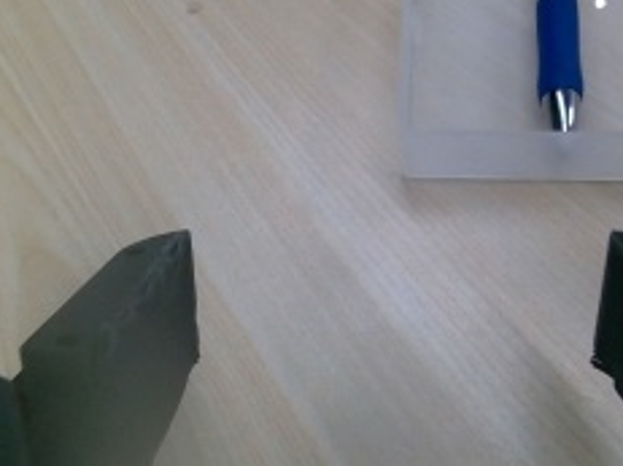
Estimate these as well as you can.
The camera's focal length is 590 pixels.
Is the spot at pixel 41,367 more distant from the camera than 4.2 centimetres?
Yep
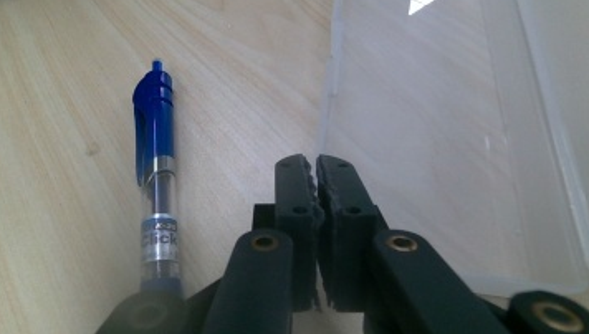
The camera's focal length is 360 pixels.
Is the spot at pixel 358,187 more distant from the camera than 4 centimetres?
Yep
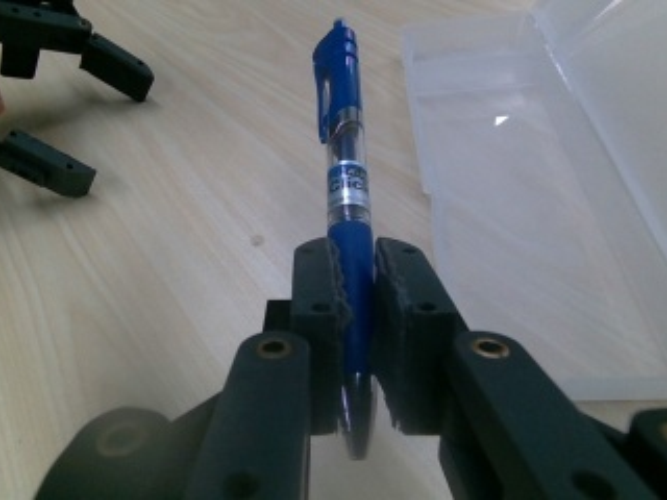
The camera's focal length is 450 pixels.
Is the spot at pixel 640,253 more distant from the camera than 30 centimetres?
Nope
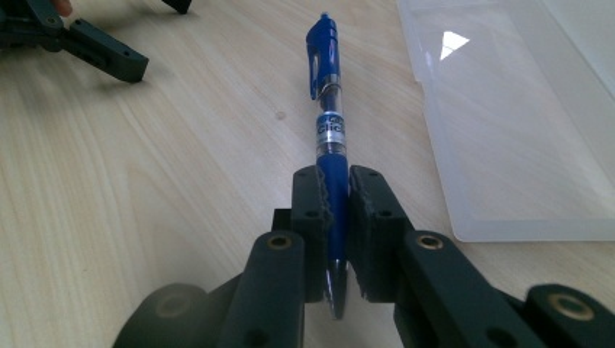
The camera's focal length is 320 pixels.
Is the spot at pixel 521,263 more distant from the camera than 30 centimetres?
Nope
